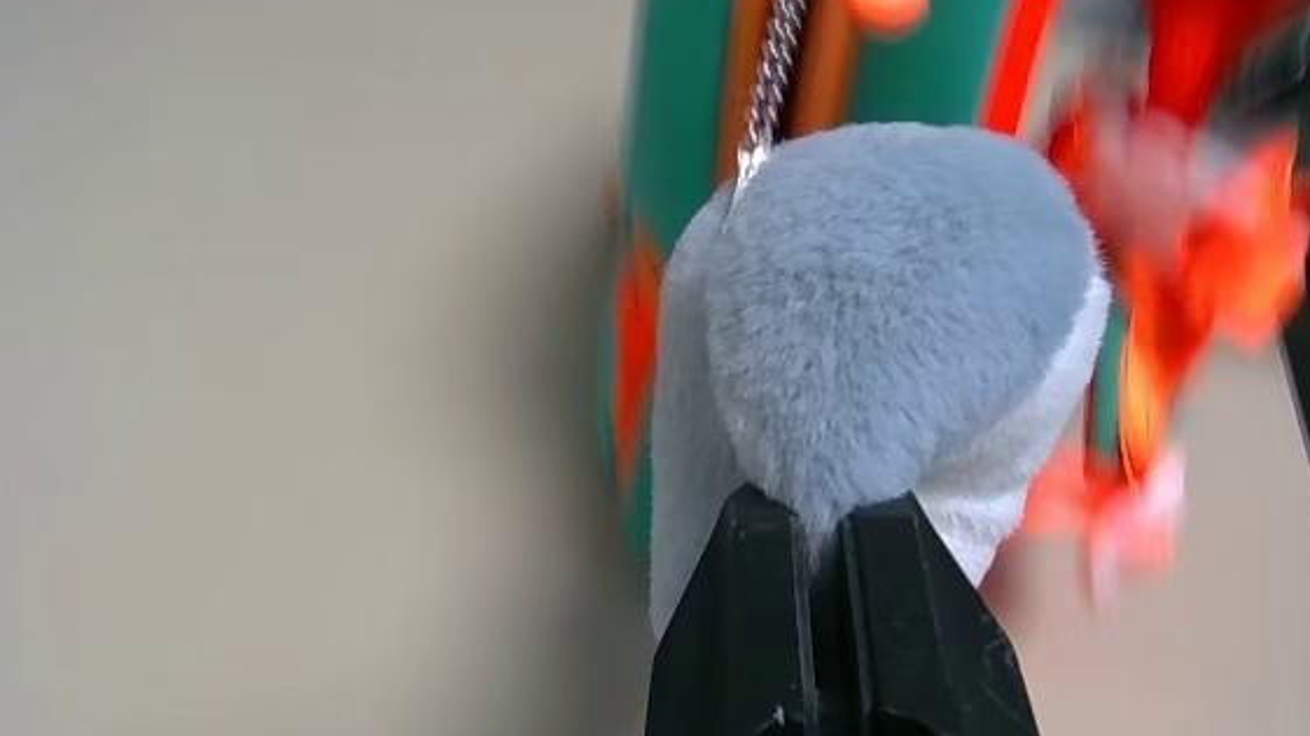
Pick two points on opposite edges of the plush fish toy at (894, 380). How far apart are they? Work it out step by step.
True size ≈ 6.0 cm
Edges: (658, 377), (1085, 384)
Apparent size = sqrt((1085 - 658)^2 + (384 - 377)^2) = 427 px
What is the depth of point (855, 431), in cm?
11.4
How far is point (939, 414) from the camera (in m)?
0.117
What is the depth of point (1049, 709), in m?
0.272
